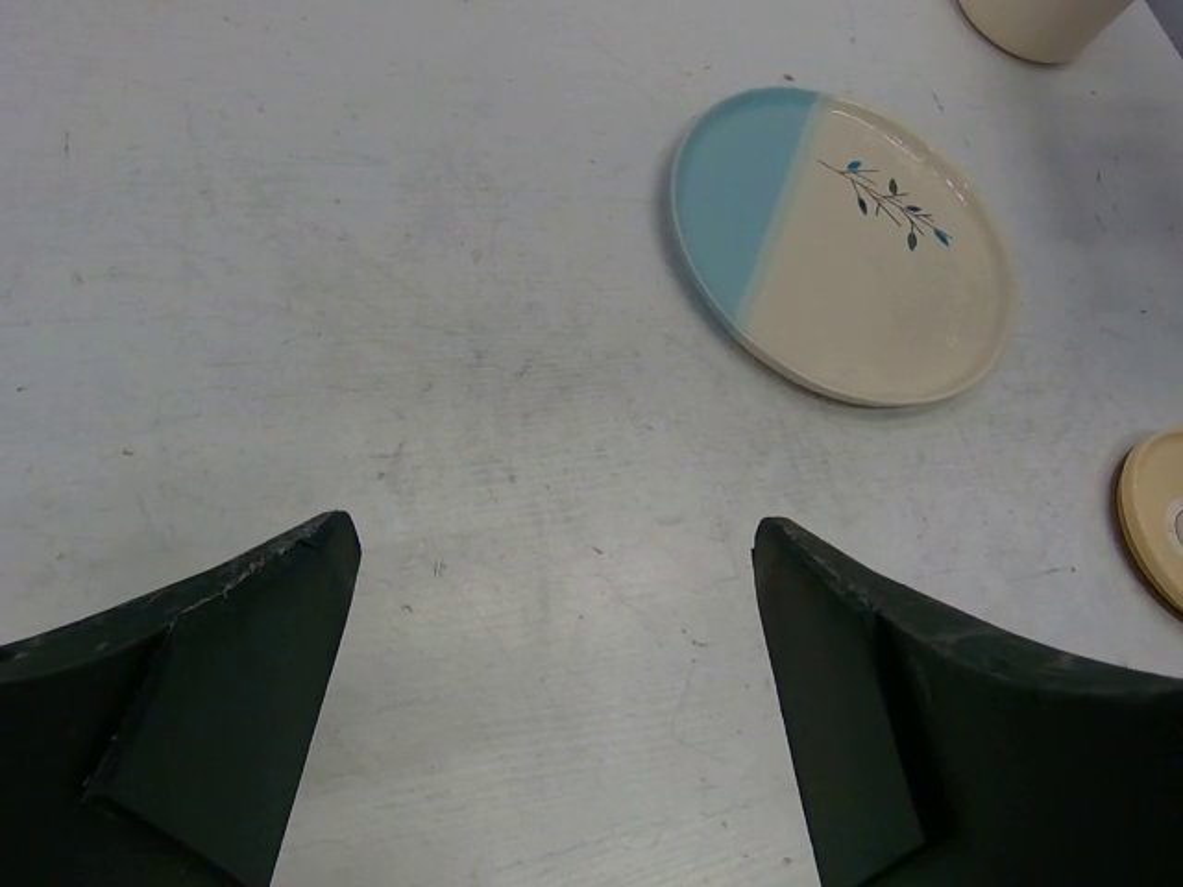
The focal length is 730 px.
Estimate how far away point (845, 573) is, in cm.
10.7
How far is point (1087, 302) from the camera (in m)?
0.443
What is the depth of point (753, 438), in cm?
34.7
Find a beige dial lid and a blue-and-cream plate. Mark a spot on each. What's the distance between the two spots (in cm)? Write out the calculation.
Beige dial lid: at (1152, 475), depth: about 38.7 cm
Blue-and-cream plate: at (843, 250), depth: about 39.9 cm
Offset in the image plane: about 20.5 cm
Depth offset = 39.9 - 38.7 = 1.2 cm
Distance = sqrt(offset in the image plane^2 + depth offset^2) = sqrt(20.5^2 + 1.2^2) = 20.5 cm
